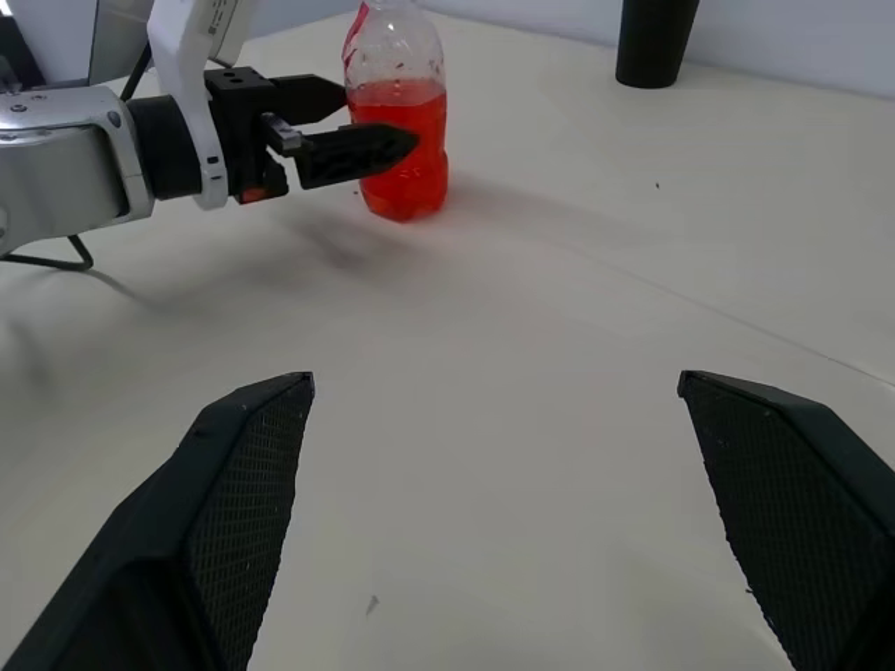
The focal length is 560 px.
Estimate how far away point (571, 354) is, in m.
0.290
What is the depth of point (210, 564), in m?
0.062
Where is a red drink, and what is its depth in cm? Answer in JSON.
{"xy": [411, 192], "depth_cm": 36.3}
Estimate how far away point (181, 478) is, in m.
0.065
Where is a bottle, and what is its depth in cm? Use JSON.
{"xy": [393, 56], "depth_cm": 30.7}
